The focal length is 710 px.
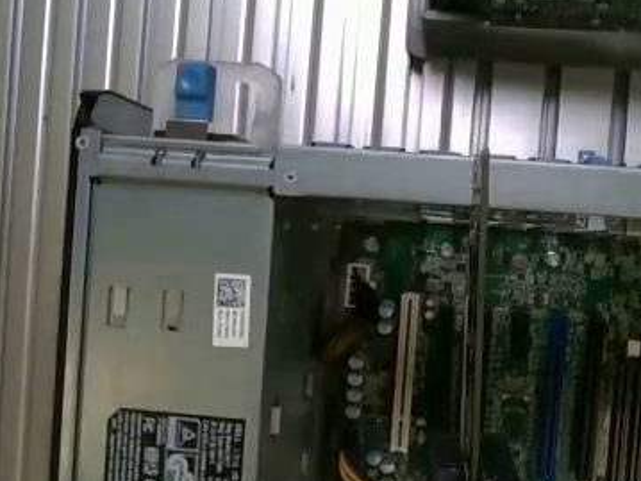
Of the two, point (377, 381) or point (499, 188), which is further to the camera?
point (377, 381)

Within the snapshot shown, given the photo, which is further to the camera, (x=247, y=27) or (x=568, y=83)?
(x=247, y=27)

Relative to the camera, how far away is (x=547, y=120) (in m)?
0.391

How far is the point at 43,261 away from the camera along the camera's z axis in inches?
17.28

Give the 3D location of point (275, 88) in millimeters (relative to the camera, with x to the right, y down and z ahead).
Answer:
(-17, -60, 284)

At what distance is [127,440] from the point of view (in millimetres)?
258

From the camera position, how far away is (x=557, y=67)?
1.281ft

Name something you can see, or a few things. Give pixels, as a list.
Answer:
- ram (481, 320)

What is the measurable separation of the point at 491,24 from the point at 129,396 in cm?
26.4

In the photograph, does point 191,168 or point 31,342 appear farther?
point 31,342

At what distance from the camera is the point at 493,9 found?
35.9 centimetres

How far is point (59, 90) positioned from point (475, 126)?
246mm

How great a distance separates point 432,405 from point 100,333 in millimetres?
193

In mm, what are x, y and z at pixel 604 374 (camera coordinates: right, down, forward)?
(155, 73, 366)

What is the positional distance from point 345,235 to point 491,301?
0.290 ft

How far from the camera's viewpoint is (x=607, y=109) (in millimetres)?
385

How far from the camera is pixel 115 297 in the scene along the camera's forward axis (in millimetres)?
260

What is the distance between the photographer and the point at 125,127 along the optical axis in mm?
283
